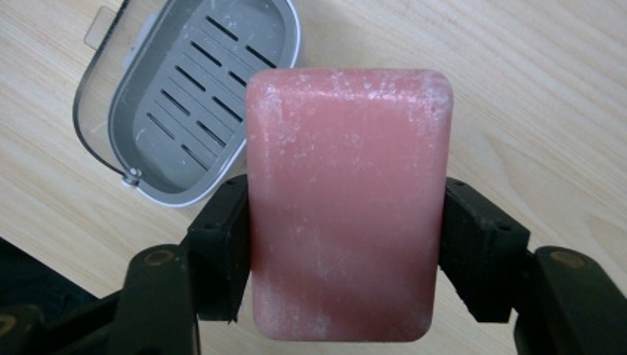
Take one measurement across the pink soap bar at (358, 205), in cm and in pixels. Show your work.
Real size: about 4.9 cm
Edges: (250, 205), (441, 205)
Size in the image = 441 - 250 = 191 px
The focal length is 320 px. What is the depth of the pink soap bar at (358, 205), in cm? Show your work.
Depth = focal length * real size / size in the image = 320 * 4.9 / 191 = 8.2 cm
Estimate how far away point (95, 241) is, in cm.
24.4
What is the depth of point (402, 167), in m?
0.079
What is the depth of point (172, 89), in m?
0.185
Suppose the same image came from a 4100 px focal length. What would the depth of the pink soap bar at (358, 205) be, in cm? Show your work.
Depth = focal length * real size / size in the image = 4100 * 4.9 / 191 = 105.2 cm
